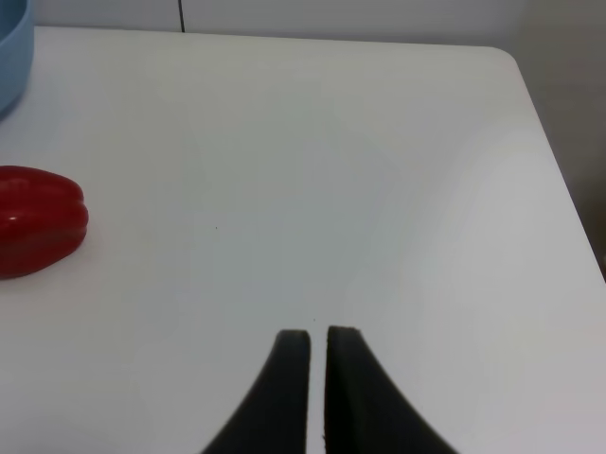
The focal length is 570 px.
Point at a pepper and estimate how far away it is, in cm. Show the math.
Pixel: (43, 210)
Endpoints: (44, 171), (44, 267)
Size in the image = 267 - 171 = 96 px
Real size ~ 6.9 cm
Distance from the camera = focal length * real size / size in the image = 570 * 6.9 / 96 = 41.0 cm
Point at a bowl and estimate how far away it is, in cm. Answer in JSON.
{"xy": [15, 73], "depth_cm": 50.4}
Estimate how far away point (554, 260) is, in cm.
43.8
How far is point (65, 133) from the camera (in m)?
0.530
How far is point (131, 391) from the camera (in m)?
0.367
